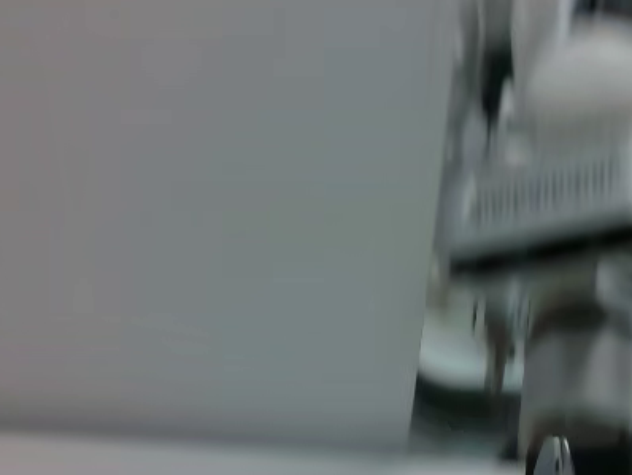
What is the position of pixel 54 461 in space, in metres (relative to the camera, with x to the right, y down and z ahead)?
(-0.204, 0.175, 0.749)

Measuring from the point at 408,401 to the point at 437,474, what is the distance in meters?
0.07

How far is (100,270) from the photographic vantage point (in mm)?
744

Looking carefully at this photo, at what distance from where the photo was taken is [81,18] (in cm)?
68.4

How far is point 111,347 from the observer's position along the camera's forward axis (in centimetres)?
76.2

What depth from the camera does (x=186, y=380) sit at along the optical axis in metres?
0.77

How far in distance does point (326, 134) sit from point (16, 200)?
0.24 m

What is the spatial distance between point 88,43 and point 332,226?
0.22 m

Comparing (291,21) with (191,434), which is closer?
(291,21)

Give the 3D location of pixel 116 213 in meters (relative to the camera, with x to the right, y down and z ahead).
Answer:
(-0.150, -0.018, 0.730)

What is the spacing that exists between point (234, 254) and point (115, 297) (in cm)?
10.0

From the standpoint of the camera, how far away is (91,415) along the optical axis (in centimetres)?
78.0

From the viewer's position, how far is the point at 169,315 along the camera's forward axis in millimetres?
753

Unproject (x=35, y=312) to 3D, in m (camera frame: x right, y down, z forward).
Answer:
(-0.219, 0.059, 0.756)

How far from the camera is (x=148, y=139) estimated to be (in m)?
0.71

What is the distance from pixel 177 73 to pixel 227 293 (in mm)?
170

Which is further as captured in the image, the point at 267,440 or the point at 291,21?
the point at 267,440

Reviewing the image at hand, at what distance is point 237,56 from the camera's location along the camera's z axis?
691mm

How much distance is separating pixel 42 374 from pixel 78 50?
25.9 centimetres

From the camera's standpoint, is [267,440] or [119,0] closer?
[119,0]

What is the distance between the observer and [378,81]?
696 millimetres
